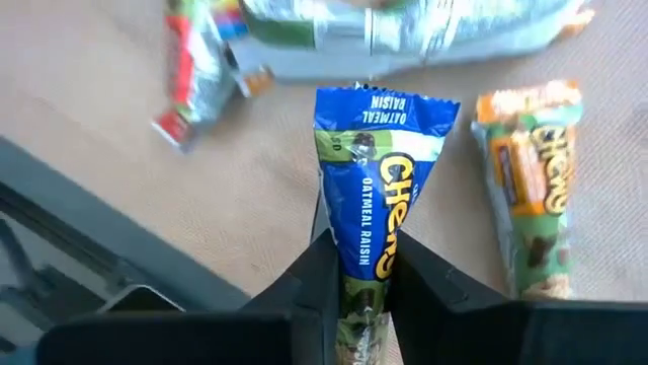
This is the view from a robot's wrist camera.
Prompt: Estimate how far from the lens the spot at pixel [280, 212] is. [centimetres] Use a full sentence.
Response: The camera sees the spot at pixel [280, 212] at a depth of 16.2cm.

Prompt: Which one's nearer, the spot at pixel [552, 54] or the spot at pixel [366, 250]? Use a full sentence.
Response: Between the spot at pixel [552, 54] and the spot at pixel [366, 250], the one that comes first in depth is the spot at pixel [366, 250].

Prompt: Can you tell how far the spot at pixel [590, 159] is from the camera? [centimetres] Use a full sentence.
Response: The distance from the camera to the spot at pixel [590, 159] is 13.6cm.

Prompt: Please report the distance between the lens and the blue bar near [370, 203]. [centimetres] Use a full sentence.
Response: The blue bar near [370, 203] is at a depth of 7.9cm.

